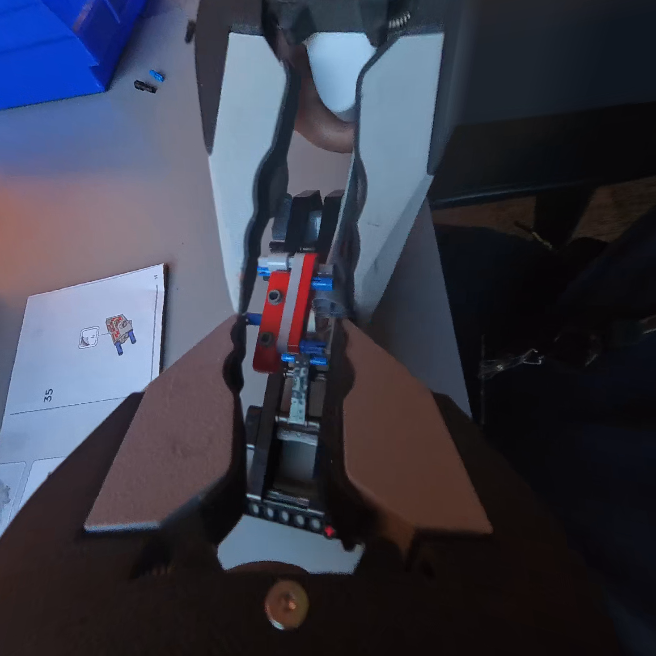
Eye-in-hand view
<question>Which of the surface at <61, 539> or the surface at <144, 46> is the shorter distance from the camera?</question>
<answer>The surface at <61, 539></answer>
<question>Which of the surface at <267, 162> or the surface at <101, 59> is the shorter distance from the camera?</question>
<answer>The surface at <267, 162></answer>
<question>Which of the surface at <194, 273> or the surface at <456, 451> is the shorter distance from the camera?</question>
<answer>The surface at <456, 451></answer>
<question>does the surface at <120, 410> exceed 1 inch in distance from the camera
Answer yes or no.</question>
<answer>Yes</answer>
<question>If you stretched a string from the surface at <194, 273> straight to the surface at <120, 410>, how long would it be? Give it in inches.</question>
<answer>Approximately 7.6 inches</answer>
